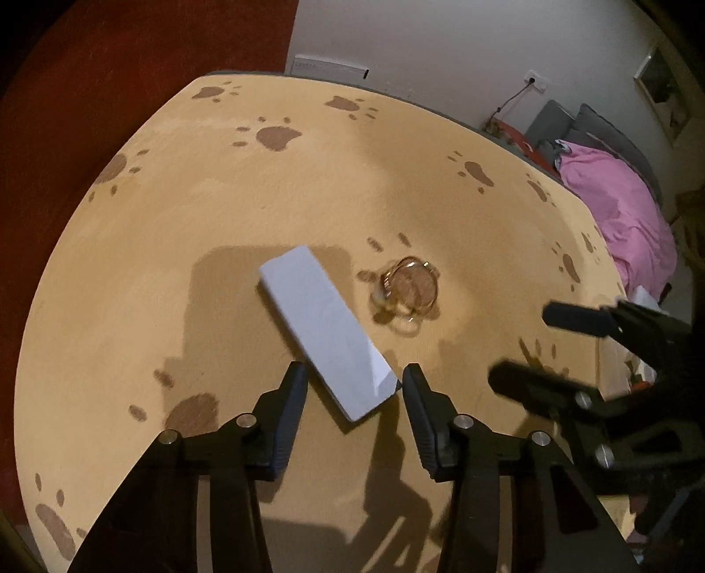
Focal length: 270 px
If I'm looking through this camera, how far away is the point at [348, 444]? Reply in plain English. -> It's about 12.0cm away.
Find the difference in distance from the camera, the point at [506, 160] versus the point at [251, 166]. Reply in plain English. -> About 13.9cm.
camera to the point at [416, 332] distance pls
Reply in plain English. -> Around 15.6cm.
